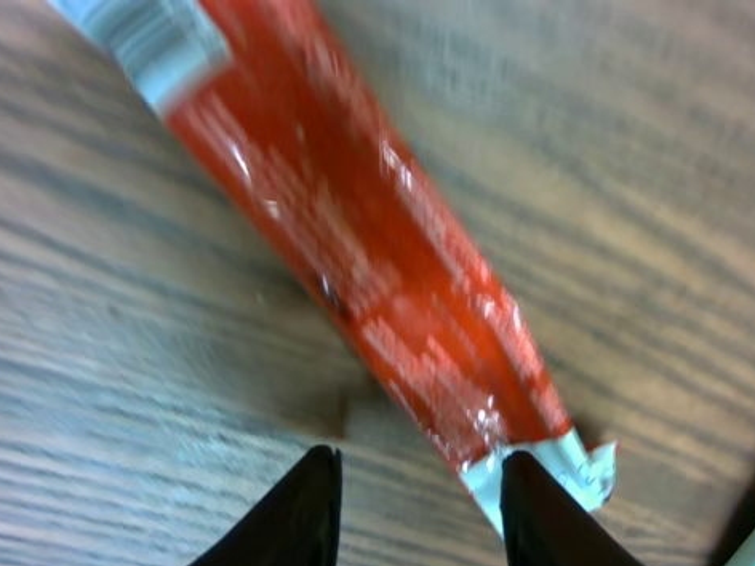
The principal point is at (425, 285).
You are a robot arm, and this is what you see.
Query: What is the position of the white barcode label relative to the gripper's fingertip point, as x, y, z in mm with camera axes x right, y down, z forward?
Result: (-39, -72, -19)
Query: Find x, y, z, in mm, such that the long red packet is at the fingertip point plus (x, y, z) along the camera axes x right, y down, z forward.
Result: (-29, -69, -16)
